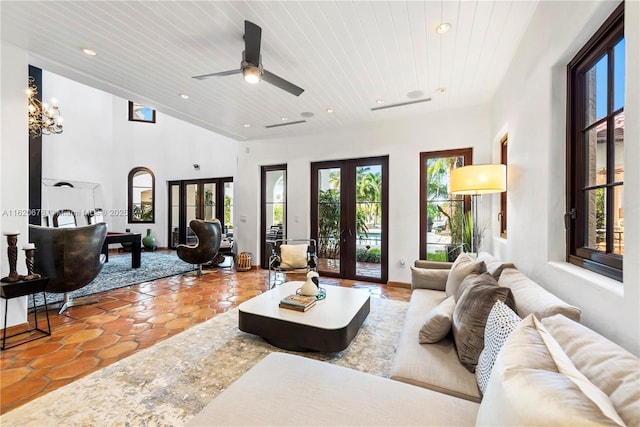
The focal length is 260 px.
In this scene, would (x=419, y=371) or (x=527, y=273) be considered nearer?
(x=419, y=371)

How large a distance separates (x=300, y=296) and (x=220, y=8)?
2638 mm

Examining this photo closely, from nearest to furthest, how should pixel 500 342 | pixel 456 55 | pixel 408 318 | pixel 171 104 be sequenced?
1. pixel 500 342
2. pixel 408 318
3. pixel 456 55
4. pixel 171 104

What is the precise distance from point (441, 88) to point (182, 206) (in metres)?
7.72

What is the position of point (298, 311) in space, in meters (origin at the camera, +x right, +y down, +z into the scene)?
(-0.20, 0.92, 2.50)

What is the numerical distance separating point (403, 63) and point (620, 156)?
7.05 feet

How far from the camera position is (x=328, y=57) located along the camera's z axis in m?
2.82

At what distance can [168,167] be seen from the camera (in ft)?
27.6

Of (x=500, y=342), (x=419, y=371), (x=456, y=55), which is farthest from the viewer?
(x=456, y=55)

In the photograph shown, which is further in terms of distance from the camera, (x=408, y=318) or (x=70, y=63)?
(x=70, y=63)

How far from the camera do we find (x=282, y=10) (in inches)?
84.3

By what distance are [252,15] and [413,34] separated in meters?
1.43

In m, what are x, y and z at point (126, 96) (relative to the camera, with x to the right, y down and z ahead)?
(-2.76, -1.67, 3.77)

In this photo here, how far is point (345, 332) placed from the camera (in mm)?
2205

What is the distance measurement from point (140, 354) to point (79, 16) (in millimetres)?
2926

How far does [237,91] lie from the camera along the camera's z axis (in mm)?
3666

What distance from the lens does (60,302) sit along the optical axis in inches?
141

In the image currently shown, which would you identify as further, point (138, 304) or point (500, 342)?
point (138, 304)

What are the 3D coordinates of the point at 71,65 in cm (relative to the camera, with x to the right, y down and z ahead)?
(-277, -165, 296)

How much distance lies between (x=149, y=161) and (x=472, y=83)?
8.98 meters

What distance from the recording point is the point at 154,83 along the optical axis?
340 cm

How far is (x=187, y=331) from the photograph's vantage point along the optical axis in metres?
2.80

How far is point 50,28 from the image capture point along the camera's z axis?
236 cm
